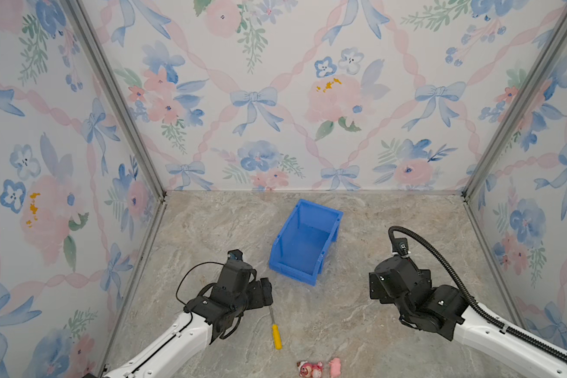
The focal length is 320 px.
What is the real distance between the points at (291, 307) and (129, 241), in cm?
58.2
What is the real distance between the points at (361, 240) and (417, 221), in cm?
22.7
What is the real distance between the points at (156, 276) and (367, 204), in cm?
76.1
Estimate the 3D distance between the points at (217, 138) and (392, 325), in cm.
80.0
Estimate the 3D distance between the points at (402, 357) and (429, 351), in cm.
7.6
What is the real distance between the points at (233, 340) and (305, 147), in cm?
65.8
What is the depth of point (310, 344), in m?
0.88
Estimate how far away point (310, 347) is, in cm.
86.9
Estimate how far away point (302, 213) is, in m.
1.08
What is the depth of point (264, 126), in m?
1.05
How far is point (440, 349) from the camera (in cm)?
86.5
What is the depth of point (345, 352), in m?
0.86
